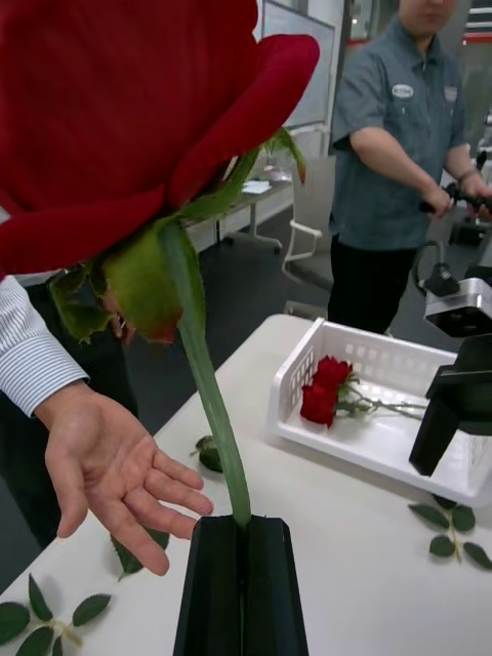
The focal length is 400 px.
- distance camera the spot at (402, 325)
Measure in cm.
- 251.5 cm.
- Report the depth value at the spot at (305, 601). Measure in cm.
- 50.3 cm.
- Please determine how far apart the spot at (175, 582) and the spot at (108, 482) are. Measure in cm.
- 25.5 cm.
